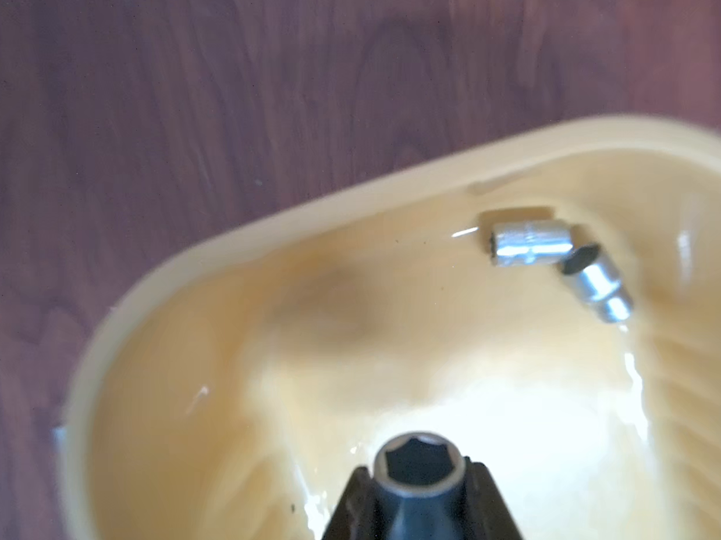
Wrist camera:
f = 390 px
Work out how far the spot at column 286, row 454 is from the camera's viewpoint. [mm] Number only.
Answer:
155
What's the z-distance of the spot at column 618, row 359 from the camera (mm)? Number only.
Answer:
131
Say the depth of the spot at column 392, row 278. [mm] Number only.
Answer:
140
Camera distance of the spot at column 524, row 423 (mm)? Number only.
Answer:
140
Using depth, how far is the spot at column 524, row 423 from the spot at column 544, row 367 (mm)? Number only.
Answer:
21
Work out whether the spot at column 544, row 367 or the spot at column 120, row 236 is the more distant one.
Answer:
spot at column 120, row 236
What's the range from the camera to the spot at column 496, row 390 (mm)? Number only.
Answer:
140
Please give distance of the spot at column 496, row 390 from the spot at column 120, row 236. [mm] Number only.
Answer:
146
